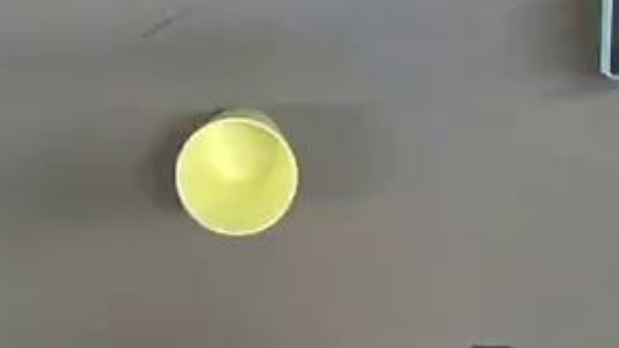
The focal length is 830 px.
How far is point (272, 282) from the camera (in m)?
0.615
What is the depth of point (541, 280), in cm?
61.0
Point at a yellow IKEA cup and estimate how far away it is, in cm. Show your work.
Pixel: (235, 174)
Endpoints: (176, 174), (297, 174)
Apparent span = 297 − 176 = 121 px
Physical span ≈ 7.8 cm
Distance = focal length × physical span ÷ apparent span = 830 × 7.8 ÷ 121 = 53.5 cm
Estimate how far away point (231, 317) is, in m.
0.620
